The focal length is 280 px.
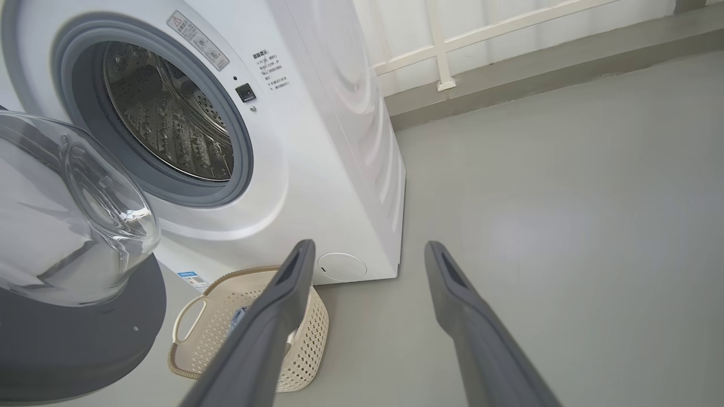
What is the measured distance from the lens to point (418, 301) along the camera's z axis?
1.826ft

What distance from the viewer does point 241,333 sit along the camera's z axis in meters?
0.069

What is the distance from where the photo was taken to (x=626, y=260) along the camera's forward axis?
46.3cm

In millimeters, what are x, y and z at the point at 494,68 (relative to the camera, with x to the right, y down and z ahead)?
(528, -536, 1103)

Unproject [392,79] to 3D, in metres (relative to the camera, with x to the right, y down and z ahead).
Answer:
(0.133, -0.527, 1.201)

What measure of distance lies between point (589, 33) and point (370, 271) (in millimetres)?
1213

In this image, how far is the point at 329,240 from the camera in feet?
1.779

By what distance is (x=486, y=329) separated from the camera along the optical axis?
0.074 metres

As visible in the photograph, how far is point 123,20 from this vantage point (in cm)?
34.4

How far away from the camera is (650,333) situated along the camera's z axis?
37.9cm

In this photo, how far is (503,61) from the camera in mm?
1124

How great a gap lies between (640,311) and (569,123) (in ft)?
1.867

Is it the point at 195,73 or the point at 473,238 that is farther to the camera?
the point at 473,238

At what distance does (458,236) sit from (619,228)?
29.1 cm

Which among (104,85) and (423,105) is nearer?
(104,85)

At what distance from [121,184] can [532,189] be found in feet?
2.611

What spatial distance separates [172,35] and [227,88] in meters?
0.086

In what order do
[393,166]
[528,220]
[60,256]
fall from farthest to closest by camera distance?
[393,166], [528,220], [60,256]

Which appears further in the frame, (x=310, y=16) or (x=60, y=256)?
(x=310, y=16)

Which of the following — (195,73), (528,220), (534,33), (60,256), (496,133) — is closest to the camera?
(60,256)

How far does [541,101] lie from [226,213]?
1005 mm

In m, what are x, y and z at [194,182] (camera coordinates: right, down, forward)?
(-0.341, -0.042, 0.575)

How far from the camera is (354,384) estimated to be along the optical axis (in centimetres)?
48.4
